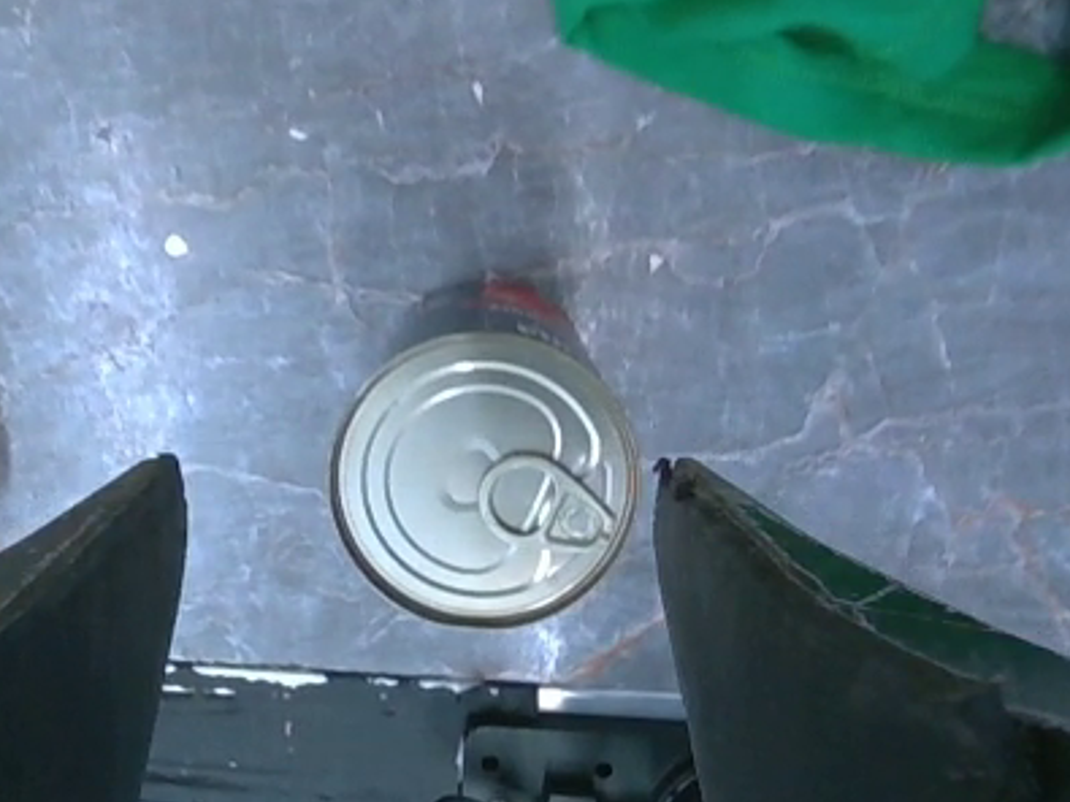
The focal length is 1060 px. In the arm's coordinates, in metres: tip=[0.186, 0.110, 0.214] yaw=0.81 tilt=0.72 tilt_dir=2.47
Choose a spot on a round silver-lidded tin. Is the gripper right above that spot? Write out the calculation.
Round silver-lidded tin: pixel (488, 461)
Where the gripper would land: (451, 377)
Offset right in the image ~ 0.009 m
Offset up in the image ~ -0.021 m
Image right, in the arm's axes = (cos(yaw), sin(yaw)) = (cos(0.81), sin(0.81)) = (0.689, 0.724)
Image up, in the arm's axes = (-sin(yaw), cos(yaw)) = (-0.724, 0.689)
Move = offset right * image right + offset up * image up = 0.009 * (0.689, 0.724) + (-0.021) * (-0.724, 0.689) = (0.021, -0.008) m
Goal = tip + move = (0.186, 0.110) + (0.021, -0.008) = (0.207, 0.102) m
Length of the move = sqrt(0.021**2 + (-0.008)**2) = 0.022 m
Lined up (within 0.02 m)? 0.022 >= 0.02, so no
